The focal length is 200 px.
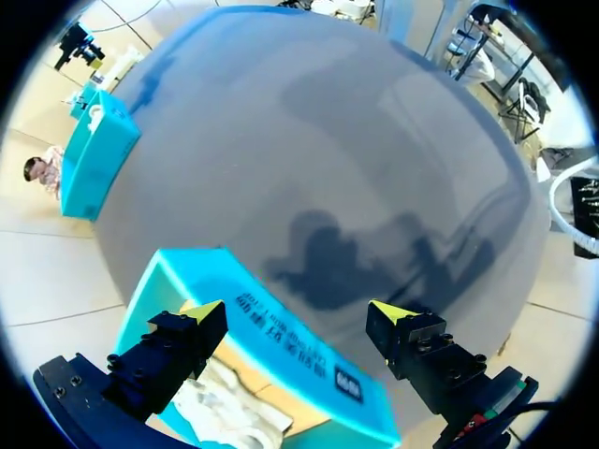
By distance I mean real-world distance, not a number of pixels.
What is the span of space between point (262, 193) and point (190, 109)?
28.1cm

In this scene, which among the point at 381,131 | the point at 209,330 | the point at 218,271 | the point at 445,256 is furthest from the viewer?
the point at 381,131

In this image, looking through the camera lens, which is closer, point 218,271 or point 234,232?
point 218,271

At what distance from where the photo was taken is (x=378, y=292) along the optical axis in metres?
0.259

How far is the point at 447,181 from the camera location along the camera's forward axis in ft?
0.840

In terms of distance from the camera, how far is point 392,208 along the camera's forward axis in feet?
0.872

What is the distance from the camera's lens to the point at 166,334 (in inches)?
2.38

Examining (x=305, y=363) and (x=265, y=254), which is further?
(x=265, y=254)

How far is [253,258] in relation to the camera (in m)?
0.286

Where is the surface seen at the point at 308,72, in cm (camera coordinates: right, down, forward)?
(2.1, -31.1, 30.3)

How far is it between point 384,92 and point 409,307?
0.378 m

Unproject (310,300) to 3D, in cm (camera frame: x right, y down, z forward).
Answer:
(1.8, 10.3, 27.1)

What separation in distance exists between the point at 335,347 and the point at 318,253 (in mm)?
151

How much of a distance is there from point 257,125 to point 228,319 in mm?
297

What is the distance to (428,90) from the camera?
0.270m

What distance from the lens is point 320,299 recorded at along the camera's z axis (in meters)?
0.269

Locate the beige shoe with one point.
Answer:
[220, 412]

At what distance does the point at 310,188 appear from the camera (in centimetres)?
28.3
